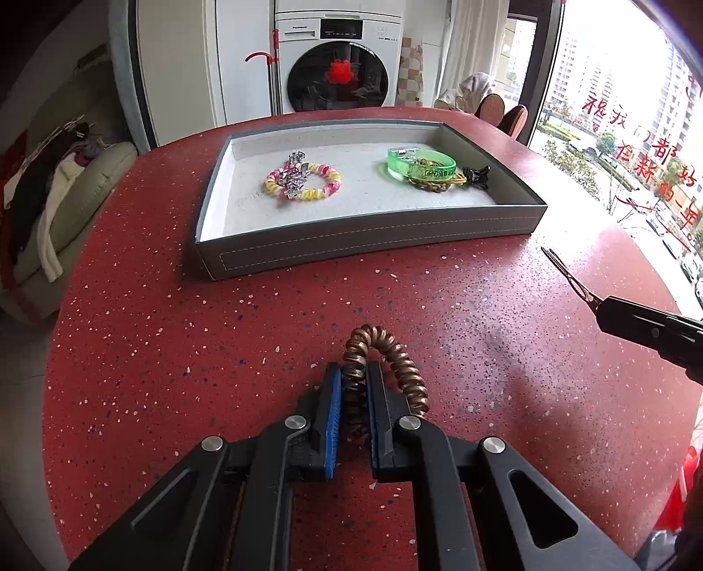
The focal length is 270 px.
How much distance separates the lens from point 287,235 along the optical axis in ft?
0.505

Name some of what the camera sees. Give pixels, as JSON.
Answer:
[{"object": "brown spiral coil hair tie", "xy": [387, 365]}, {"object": "pink-and-yellow coil tie", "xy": [303, 180]}, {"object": "green translucent bangle", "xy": [420, 160]}]

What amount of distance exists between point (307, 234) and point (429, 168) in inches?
5.81

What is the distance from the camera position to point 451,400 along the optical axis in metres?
0.129

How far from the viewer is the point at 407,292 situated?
0.558 ft

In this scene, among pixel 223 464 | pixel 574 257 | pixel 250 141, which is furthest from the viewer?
pixel 250 141

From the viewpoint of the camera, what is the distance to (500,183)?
0.808 ft

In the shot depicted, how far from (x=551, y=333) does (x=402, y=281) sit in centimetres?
11.7

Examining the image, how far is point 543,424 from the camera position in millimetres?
118

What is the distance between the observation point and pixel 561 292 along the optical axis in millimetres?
180

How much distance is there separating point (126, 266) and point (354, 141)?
0.297 metres

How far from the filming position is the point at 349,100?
41.60 inches

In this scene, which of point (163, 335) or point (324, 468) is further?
point (163, 335)

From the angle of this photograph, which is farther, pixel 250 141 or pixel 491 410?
pixel 250 141

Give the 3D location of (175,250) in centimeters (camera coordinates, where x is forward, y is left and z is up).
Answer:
(18.7, 14.9, 4.1)

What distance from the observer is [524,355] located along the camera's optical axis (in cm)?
14.5

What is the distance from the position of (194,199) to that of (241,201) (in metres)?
0.067

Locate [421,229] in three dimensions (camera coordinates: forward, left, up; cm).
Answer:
(18.0, -4.7, 4.9)
